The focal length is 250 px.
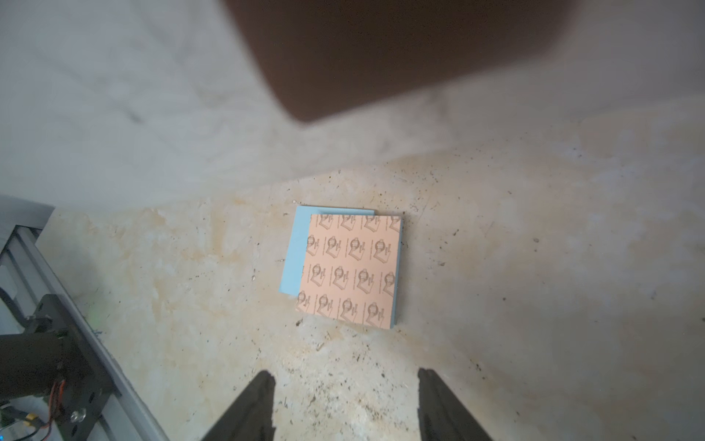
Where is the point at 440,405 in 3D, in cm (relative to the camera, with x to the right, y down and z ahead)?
(2.8, 4.8, 7.4)

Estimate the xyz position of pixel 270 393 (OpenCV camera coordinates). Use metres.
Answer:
(-0.027, 0.053, 0.088)

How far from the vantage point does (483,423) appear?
0.148m

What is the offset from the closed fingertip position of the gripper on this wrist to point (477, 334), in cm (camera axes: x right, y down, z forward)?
(8.3, 1.1, 6.4)

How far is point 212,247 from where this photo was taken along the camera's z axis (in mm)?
260

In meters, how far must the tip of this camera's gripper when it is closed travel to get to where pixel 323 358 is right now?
0.107

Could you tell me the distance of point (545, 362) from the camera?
144 mm

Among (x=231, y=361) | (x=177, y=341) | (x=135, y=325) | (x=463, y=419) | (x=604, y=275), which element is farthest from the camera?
(x=135, y=325)

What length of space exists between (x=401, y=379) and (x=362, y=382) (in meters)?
0.028

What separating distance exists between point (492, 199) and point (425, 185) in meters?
0.047

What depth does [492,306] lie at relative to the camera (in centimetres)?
16.0

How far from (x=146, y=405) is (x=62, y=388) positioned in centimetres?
11.8

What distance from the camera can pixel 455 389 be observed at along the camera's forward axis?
0.515 feet

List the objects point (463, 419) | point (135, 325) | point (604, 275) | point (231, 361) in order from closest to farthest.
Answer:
point (463, 419) < point (604, 275) < point (231, 361) < point (135, 325)

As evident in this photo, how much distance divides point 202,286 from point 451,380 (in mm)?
239

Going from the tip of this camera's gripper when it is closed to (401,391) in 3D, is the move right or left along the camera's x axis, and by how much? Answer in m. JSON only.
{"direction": "right", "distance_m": 0.036}

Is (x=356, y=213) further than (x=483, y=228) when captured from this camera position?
Yes

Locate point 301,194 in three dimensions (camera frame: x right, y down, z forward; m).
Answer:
(-0.044, -0.032, 0.233)

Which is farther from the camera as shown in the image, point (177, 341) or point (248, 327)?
point (177, 341)

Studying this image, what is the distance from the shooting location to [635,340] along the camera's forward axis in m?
0.133

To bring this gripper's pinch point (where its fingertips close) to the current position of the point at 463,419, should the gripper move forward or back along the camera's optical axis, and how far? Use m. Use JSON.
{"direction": "back", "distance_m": 0.027}

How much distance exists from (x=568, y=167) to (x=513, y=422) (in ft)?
0.499

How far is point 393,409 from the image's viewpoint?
0.167 m

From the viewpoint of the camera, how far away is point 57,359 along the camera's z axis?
0.922ft

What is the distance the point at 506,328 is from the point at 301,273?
152 mm

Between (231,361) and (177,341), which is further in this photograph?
(177,341)

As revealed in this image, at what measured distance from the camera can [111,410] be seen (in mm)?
260
